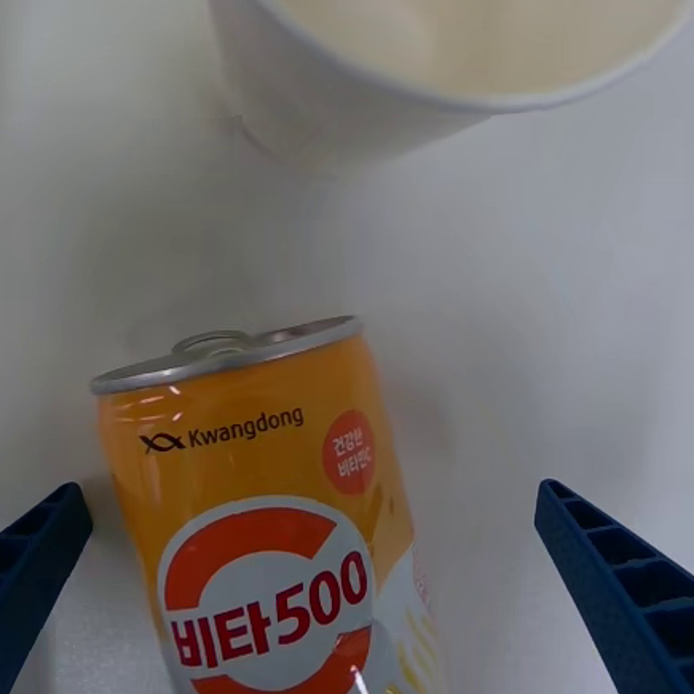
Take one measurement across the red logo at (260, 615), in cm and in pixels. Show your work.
Actual span: about 3.3 cm
Edges: (165, 615), (370, 615)
Span in the image = 370 - 165 = 205 px
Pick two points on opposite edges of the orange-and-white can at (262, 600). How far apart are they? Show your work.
Actual span: about 4.7 cm
Edges: (157, 626), (417, 563)
Span in the image = sqrt((417 - 157)^2 + (626 - 563)^2) = 268 px
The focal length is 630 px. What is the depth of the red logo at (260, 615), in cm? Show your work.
Distance from the camera = focal length * actual span / span in the image = 630 * 3.3 / 205 = 10.1 cm
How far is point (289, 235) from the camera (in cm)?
14.9
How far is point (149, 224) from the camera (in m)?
0.143
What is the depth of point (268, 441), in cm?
9.5
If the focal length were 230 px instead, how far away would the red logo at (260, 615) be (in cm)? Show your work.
Distance from the camera = focal length * actual span / span in the image = 230 * 3.3 / 205 = 3.7 cm
